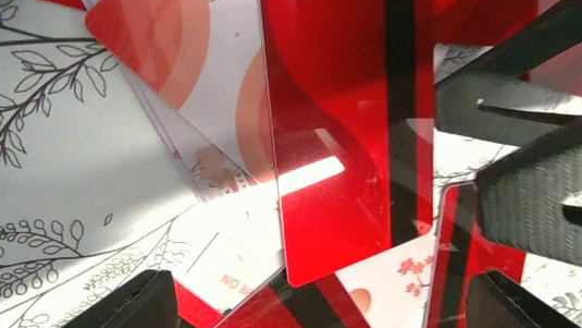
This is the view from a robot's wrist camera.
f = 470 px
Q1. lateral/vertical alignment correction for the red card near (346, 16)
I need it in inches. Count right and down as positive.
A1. +0.2, -1.7

